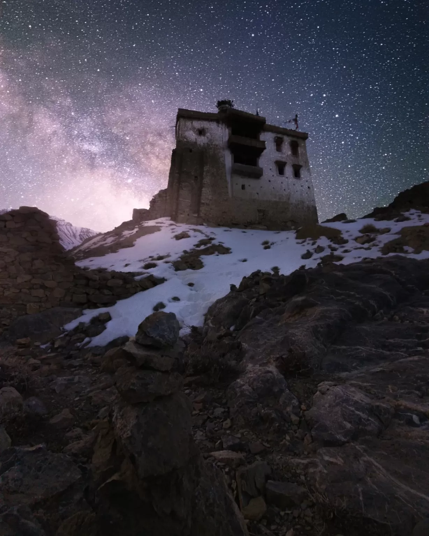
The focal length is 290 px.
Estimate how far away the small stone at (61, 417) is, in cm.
397.5
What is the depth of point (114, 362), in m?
3.17
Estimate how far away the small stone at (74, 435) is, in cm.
369.3
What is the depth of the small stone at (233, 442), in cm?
353.5
